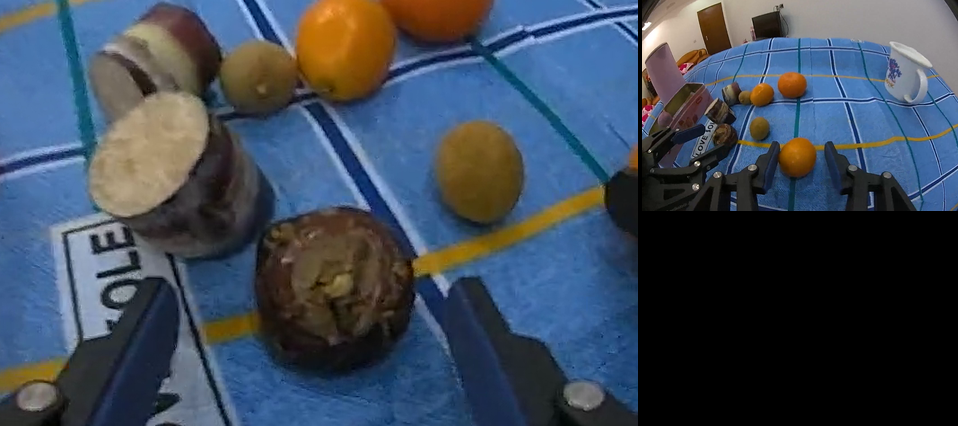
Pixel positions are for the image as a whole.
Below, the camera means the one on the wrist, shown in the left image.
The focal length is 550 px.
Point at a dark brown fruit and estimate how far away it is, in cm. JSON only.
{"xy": [333, 287], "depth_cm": 11.4}
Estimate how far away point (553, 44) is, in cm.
21.4
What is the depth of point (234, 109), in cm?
18.4
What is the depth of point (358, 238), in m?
0.123
